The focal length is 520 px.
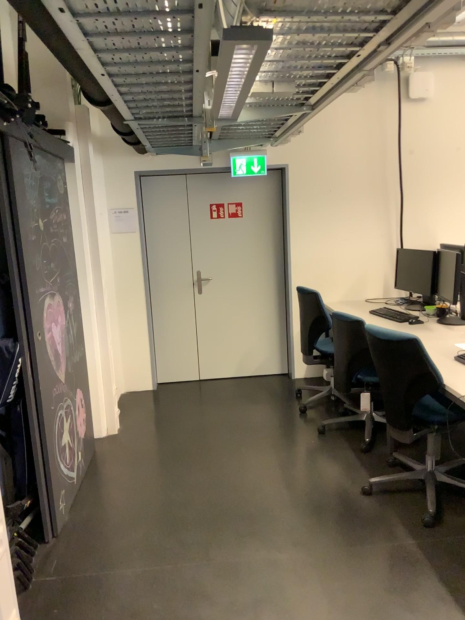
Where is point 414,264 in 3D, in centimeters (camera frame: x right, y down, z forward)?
(149, -32, 422)

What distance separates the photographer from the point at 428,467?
268 centimetres

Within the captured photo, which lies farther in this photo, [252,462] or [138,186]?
[138,186]

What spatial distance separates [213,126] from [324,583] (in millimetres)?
2375

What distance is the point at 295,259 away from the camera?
15.8ft

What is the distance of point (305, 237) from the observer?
479 cm

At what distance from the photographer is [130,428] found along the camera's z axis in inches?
156

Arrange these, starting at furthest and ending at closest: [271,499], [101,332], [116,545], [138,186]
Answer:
1. [138,186]
2. [101,332]
3. [271,499]
4. [116,545]

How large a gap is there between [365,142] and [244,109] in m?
2.53

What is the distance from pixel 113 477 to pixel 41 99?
8.17ft

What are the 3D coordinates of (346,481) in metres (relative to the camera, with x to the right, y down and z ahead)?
(0.68, 1.06, 3.05)

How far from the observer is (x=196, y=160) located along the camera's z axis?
14.8ft

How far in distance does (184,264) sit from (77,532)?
2753mm

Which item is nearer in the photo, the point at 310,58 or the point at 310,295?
the point at 310,58

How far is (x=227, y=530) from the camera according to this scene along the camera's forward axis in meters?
2.64

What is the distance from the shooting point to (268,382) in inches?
195

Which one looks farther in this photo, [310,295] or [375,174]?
[375,174]

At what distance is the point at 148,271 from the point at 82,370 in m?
1.60

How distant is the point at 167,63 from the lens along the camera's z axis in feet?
5.71

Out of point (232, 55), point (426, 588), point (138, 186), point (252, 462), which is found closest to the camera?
point (232, 55)

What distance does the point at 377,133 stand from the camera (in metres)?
4.65

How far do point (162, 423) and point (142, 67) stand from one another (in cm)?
287

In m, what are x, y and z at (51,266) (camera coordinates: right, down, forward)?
(-1.00, -0.20, 2.85)
